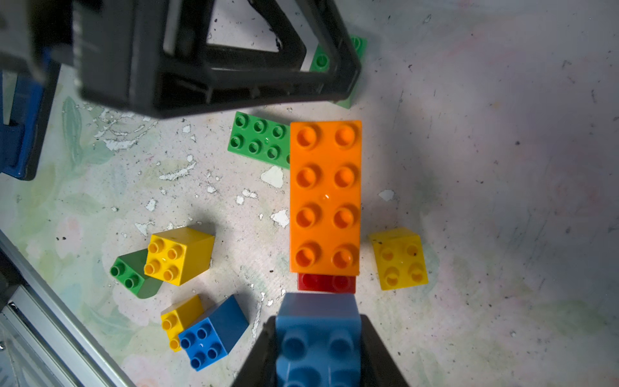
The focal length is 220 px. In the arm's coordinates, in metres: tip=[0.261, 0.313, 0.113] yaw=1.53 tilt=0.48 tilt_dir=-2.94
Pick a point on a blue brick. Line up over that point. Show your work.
Blue brick: at (318, 339)
Going straight down, the gripper lands at: (314, 325)
Offset right in the image ≈ 0.004 m
Offset up in the image ≈ 0.004 m
Image right, in the arm's axes = (cos(yaw), sin(yaw)) = (cos(1.53), sin(1.53)) = (0.041, 0.999)
Image up, in the arm's axes = (-sin(yaw), cos(yaw)) = (-0.999, 0.041)
Move = offset right · image right + offset up · image up = 0.004 · (0.041, 0.999) + 0.004 · (-0.999, 0.041) = (-0.004, 0.004) m
Goal = tip + move = (0.261, 0.313) + (-0.004, 0.004) = (0.257, 0.317) m
Distance to move = √((-0.004)² + 0.004²) = 0.006 m
Lined up before moving (within 0.02 m)? 0.006 < 0.02, so yes
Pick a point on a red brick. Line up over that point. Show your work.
Red brick: at (326, 283)
Going straight down, the gripper lands at: (314, 325)
Offset right in the image ≈ 0.004 m
Offset up in the image ≈ 0.013 m
Image right, in the arm's axes = (cos(yaw), sin(yaw)) = (cos(1.53), sin(1.53)) = (0.041, 0.999)
Image up, in the arm's axes = (-sin(yaw), cos(yaw)) = (-0.999, 0.041)
Move = offset right · image right + offset up · image up = 0.004 · (0.041, 0.999) + 0.013 · (-0.999, 0.041) = (-0.013, 0.005) m
Goal = tip + move = (0.261, 0.313) + (-0.013, 0.005) = (0.248, 0.318) m
Distance to move = √((-0.013)² + 0.005²) = 0.014 m
Lined up before moving (within 0.02 m)? 0.014 < 0.02, so yes
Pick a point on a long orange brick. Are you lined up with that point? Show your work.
Long orange brick: at (325, 197)
Going straight down, the gripper lands at: (314, 325)
Offset right in the image ≈ 0.005 m
Offset up in the image ≈ 0.051 m
Image right, in the arm's axes = (cos(yaw), sin(yaw)) = (cos(1.53), sin(1.53)) = (0.041, 0.999)
Image up, in the arm's axes = (-sin(yaw), cos(yaw)) = (-0.999, 0.041)
Move = offset right · image right + offset up · image up = 0.005 · (0.041, 0.999) + 0.051 · (-0.999, 0.041) = (-0.051, 0.007) m
Goal = tip + move = (0.261, 0.313) + (-0.051, 0.007) = (0.210, 0.320) m
Distance to move = √((-0.051)² + 0.007²) = 0.051 m
Lined up (within 0.02 m)? 0.051 ≥ 0.02, so no
